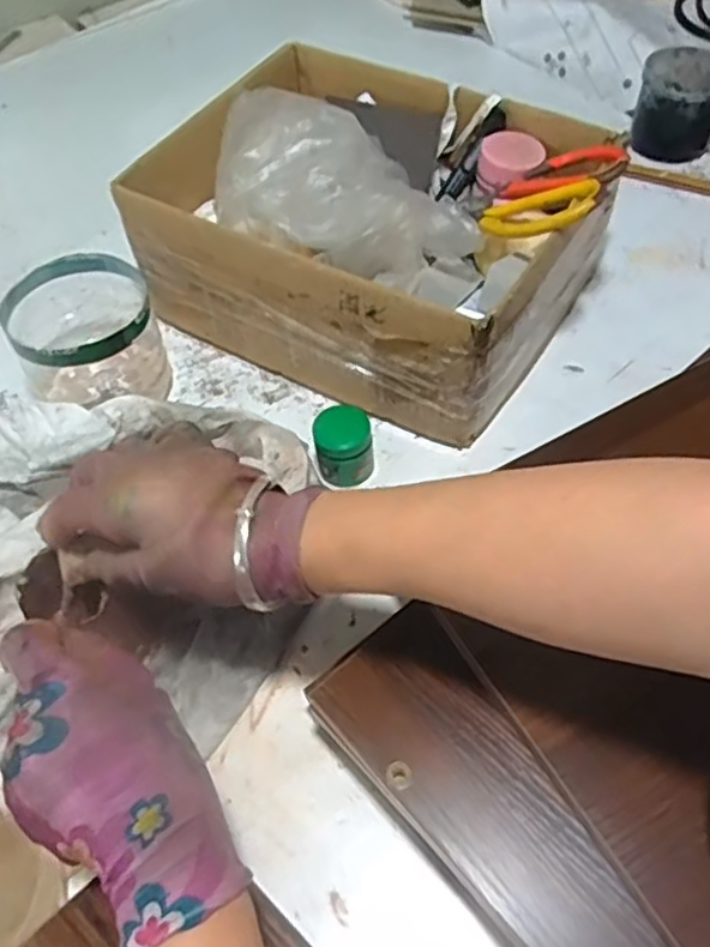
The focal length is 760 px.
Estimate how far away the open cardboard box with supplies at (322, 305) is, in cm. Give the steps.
Edge pixels: (150, 149), (557, 332)
Physical size ≈ 35.8 cm
Size in the image = √((557 - 150)² + (332 - 149)²) = 446 px
Distance = focal length × physical size / size in the image = 760 × 35.8 / 446 = 61.0 cm
